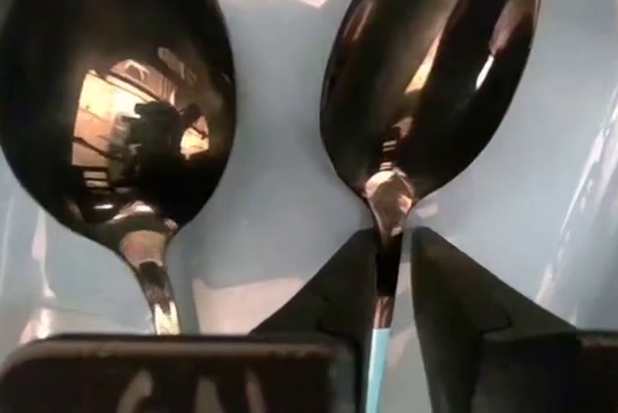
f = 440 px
The lateral and vertical move bringing the gripper in line with the teal-handled spoon located at column 426, row 58 is 0.7 centimeters right and 4.6 centimeters up.
